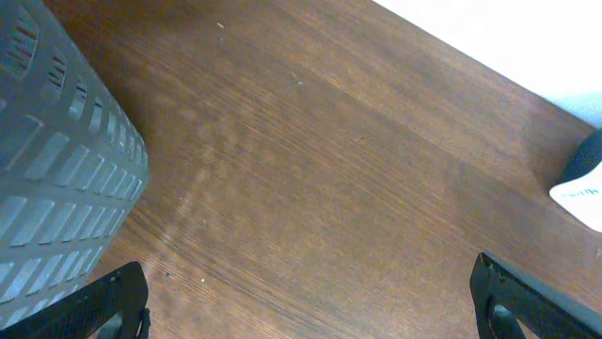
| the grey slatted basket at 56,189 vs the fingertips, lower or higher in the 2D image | higher |
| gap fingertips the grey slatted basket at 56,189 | 16.6cm |
